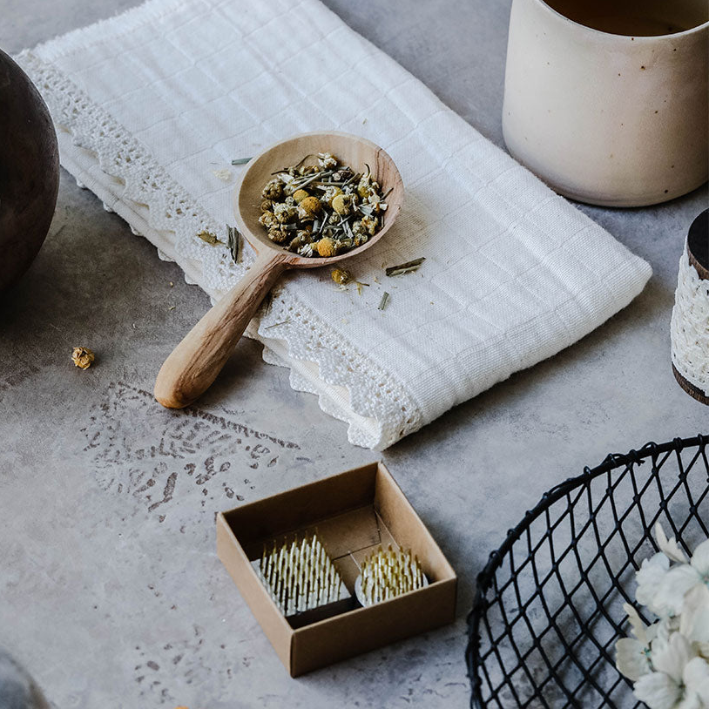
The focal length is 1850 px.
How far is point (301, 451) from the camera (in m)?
0.67
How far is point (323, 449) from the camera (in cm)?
66.8
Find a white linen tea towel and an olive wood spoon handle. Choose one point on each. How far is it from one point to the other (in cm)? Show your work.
White linen tea towel: at (328, 78), depth ≈ 78.0 cm
Olive wood spoon handle: at (217, 334), depth ≈ 67.5 cm
Offset in the image plane ≈ 11.3 cm
Depth offset = 78.0 - 67.5 = 10.5 cm
Straight-line distance = sqrt(offset in the image plane^2 + depth offset^2) = sqrt(11.3^2 + 10.5^2) = 15.4 cm
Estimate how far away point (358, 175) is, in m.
0.72
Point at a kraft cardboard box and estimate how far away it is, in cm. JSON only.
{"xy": [347, 543], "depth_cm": 64.1}
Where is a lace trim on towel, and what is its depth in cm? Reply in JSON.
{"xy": [216, 266], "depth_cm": 70.7}
